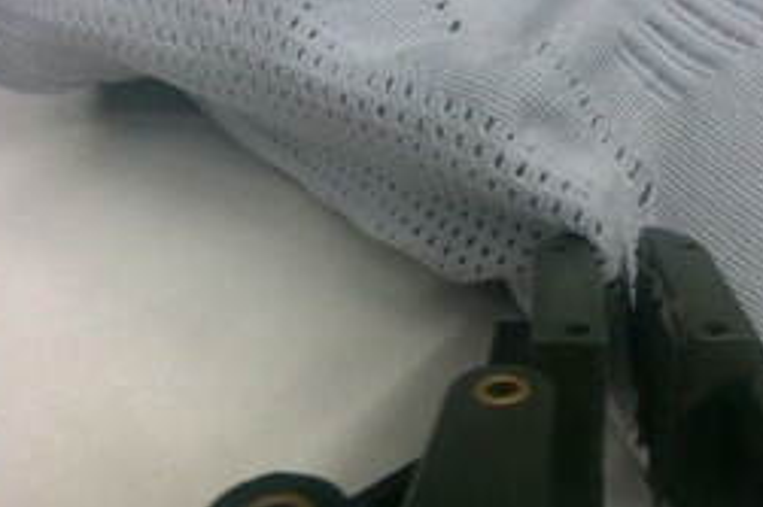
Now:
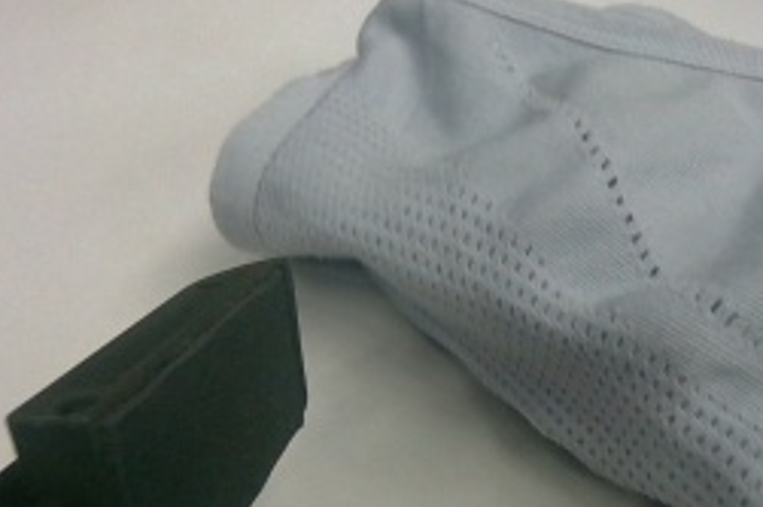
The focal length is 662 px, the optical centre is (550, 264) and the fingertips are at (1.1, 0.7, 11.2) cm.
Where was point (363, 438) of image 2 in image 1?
[196, 296]
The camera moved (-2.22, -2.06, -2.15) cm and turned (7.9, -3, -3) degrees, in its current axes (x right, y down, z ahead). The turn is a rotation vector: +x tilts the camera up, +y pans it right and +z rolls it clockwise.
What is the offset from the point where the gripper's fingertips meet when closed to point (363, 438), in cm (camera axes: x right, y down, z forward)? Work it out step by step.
Same point in image 1: (196, 296)
Lens distortion: small
With the camera's turn undone = (196, 296) rotated by (-7.9, 3, 3) degrees = (231, 369)
Shift in x = 231 - 363 = -132 px
Pixels from centre = 231 - 550 = -319 px
Depth = (focal length · move right - pixels from centre · move ahead) / shift = (662 · (-2.22) - (-319) · (-2.15)) / (-132) = (-1469.64 - 685.85) / (-132) = -2155.49 / (-132) = 16.3 cm
Right of the camera = (x - centre x) · depth / focal length = (363 - 550) · 16.3 / 662 = -4.6 cm
Down from the camera = (y - centre y) · depth / focal length = (438 - 264) · 16.3 / 662 = 4.3 cm
From the fingertips = (right, down, depth) - fingertips = (-4.6, 4.3, 16.3) - (1.1, 0.7, 11.2) = (-5.7, 3.6, 5.1) cm
Between the fingers? no
